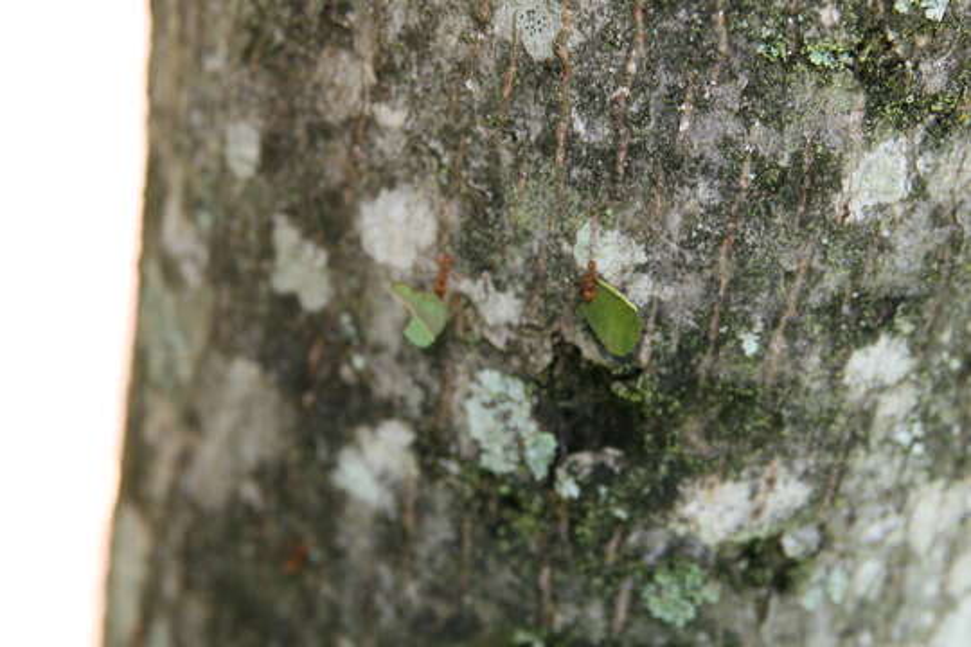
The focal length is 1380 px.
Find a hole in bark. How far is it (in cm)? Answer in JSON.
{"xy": [587, 407], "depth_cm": 25.2}
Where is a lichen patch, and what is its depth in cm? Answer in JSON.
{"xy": [234, 428], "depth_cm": 26.0}
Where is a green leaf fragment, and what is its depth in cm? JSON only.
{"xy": [614, 319], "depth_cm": 24.2}
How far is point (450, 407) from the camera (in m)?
0.251
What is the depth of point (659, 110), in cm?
23.2
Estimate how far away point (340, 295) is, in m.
0.250
